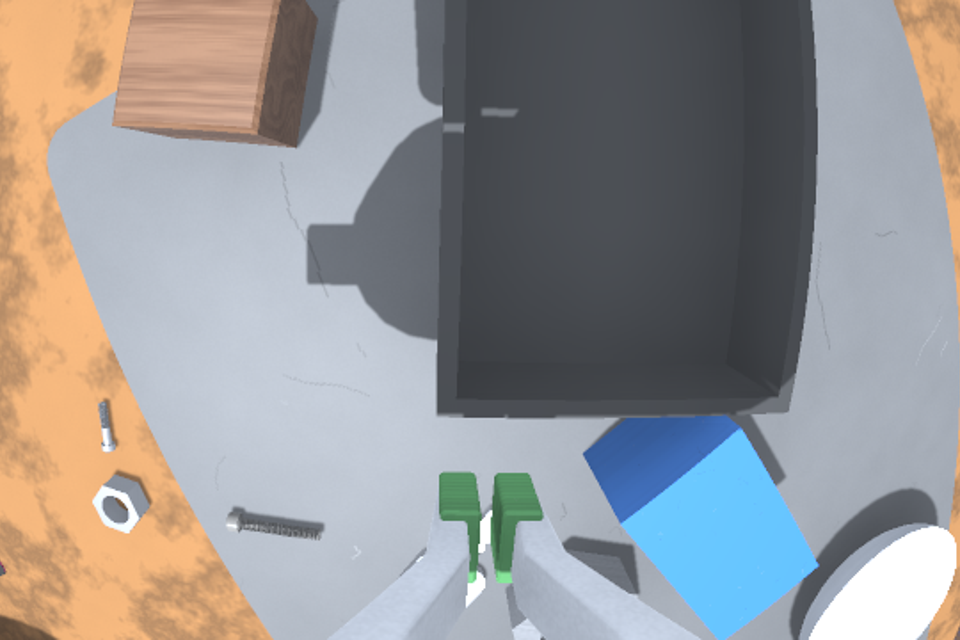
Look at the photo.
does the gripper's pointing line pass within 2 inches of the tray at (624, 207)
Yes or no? no
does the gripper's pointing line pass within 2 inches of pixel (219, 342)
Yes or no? no
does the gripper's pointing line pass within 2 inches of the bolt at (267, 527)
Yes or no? no
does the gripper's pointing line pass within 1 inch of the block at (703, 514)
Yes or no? no
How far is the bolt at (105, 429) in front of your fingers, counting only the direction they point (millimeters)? approx. 58 millimeters
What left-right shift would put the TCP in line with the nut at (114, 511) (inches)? left: 4.6 inches
